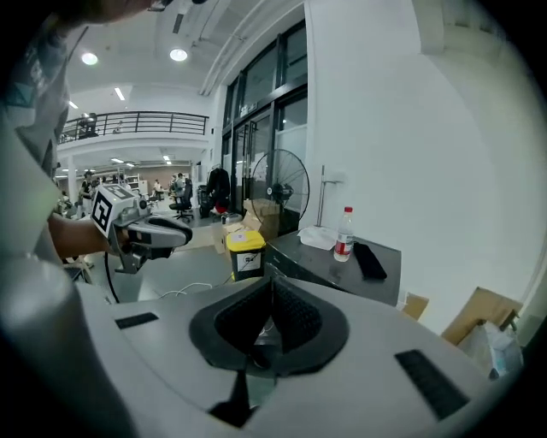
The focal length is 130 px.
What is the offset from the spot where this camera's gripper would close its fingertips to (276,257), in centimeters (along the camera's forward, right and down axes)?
(47.9, 1.4, 13.3)

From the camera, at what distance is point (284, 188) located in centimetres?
117.2

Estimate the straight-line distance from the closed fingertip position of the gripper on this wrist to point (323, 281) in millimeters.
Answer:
368

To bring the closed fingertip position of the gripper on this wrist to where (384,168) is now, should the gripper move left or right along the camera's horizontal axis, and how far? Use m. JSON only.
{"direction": "right", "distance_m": 0.775}

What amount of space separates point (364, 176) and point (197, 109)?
6269 mm

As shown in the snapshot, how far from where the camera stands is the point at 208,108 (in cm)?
407.9

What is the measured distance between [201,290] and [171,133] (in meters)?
5.419

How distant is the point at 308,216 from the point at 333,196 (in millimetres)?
315

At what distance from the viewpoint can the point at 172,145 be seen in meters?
3.700

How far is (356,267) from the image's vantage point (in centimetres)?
44.5

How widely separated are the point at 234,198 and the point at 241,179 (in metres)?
0.656

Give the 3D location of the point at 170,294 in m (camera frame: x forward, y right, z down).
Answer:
(1.043, -1.124, 0.835)

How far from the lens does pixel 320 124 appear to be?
101.8 cm

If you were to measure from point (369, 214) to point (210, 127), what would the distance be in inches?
217.61

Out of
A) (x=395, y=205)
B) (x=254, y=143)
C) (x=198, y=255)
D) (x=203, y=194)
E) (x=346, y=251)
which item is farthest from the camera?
(x=203, y=194)

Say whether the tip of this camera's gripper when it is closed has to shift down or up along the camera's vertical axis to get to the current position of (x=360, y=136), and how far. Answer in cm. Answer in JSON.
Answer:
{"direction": "up", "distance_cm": 67.4}

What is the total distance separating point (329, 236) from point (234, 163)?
3.375 m

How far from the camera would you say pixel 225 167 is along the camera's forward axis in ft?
12.570

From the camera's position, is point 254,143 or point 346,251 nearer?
point 346,251

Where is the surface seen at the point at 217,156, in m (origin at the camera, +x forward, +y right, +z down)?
(3.851, -1.902, -2.020)

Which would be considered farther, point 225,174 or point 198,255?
point 225,174

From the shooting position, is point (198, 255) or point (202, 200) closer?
point (198, 255)

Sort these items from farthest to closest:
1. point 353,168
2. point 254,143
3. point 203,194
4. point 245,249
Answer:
point 203,194, point 254,143, point 245,249, point 353,168

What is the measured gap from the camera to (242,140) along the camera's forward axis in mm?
2809

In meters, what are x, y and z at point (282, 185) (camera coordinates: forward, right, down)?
(1.193, 0.070, -0.300)

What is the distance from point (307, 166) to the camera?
1.202m

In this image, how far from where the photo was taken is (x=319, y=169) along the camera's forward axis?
110.8 cm
